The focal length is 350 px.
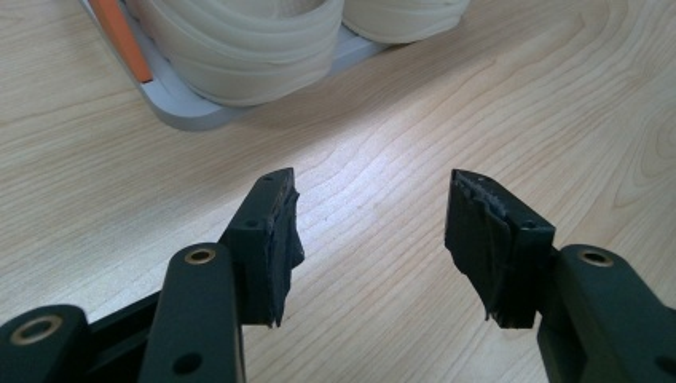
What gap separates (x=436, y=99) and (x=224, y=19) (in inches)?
5.63

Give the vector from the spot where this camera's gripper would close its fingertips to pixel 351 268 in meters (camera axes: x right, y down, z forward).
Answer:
(-0.003, 0.035, 0.055)

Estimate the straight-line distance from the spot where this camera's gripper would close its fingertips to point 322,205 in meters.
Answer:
0.07

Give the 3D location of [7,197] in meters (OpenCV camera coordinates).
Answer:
(-0.140, 0.002, 0.146)

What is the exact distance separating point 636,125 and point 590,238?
4.94 inches

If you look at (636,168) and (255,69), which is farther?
(636,168)

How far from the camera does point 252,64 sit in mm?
148

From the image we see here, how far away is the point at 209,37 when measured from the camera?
14.1 cm

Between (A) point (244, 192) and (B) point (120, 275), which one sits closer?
(B) point (120, 275)

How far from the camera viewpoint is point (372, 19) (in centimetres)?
20.2

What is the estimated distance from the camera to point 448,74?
0.791 feet

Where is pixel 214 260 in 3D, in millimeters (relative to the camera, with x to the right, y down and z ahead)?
(-25, 14, 70)

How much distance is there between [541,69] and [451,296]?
7.97 inches

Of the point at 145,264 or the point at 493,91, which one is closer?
the point at 145,264

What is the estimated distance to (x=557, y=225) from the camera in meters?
0.21

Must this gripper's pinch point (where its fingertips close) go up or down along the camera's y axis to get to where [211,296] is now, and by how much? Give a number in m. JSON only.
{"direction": "down", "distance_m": 0.016}

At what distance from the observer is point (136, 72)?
16.6cm

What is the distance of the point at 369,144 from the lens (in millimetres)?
200

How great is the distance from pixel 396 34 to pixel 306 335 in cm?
17.4

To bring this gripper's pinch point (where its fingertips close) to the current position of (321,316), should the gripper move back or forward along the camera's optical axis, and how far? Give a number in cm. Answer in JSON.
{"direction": "forward", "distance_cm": 4.3}

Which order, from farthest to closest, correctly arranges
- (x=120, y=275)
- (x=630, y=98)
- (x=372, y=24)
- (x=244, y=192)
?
1. (x=630, y=98)
2. (x=372, y=24)
3. (x=244, y=192)
4. (x=120, y=275)

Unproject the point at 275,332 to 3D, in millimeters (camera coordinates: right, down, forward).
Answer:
(-27, 60, 147)

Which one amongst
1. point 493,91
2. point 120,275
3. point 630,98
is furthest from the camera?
point 630,98

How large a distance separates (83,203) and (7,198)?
29 millimetres

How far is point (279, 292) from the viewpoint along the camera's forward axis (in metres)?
0.08

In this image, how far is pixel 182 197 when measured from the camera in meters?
0.16

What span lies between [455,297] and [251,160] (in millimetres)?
125
